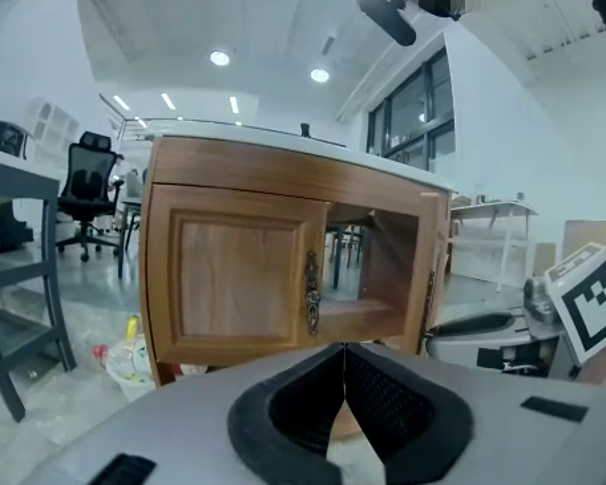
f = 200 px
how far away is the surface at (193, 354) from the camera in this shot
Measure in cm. Maybe 29.6 cm.
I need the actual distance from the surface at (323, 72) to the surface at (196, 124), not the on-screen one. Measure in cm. Best guess: 632.2 cm.
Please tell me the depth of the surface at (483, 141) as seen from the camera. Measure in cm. It's roughly 184.2 cm from the lens.
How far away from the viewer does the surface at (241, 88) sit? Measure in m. The camera is 5.588 m from the surface at (241, 88).
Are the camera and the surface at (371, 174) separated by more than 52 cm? No
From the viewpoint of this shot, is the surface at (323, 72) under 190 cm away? No
